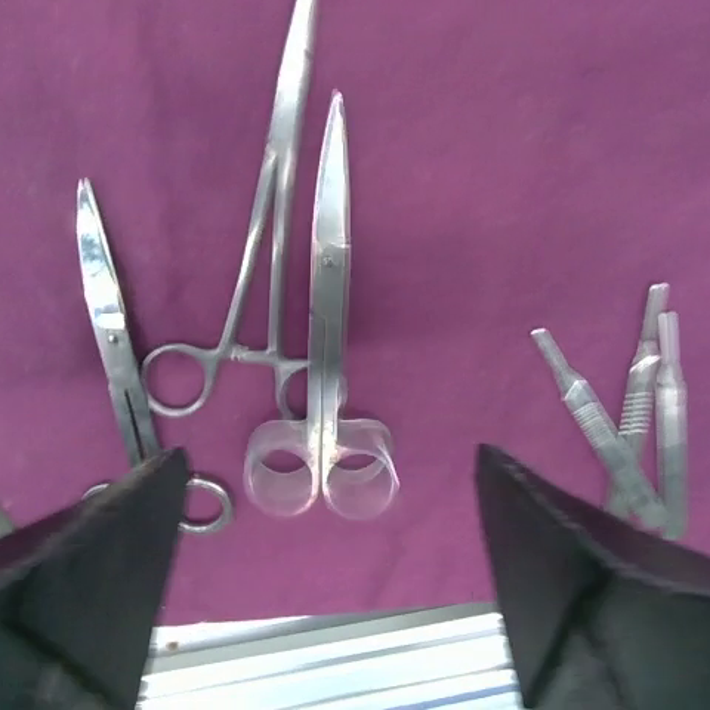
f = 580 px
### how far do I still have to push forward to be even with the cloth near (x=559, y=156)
Approx. 8.7 centimetres.

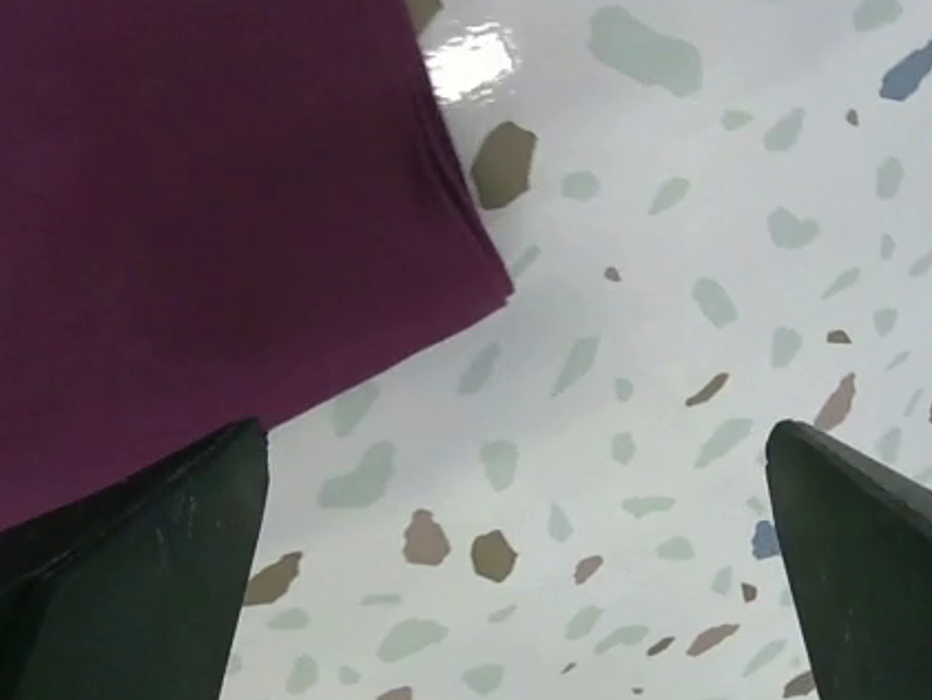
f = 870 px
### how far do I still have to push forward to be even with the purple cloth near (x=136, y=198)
Approx. 3.7 centimetres.

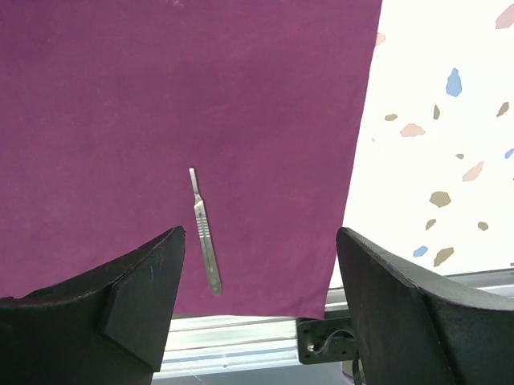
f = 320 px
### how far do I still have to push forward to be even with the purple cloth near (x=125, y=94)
Approx. 12.1 centimetres.

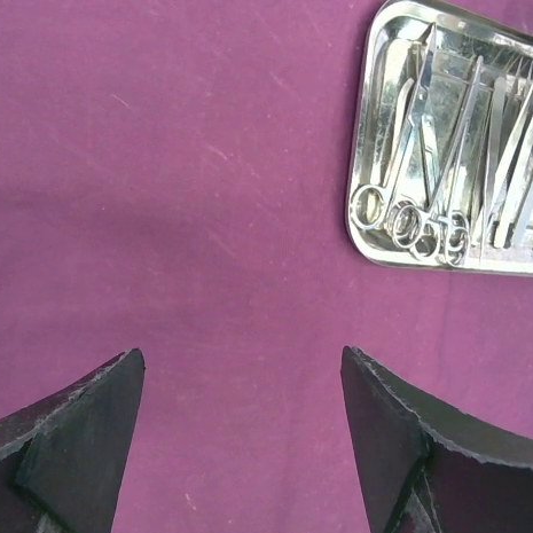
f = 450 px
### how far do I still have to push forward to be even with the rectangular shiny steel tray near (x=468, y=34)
Approx. 23.2 centimetres.

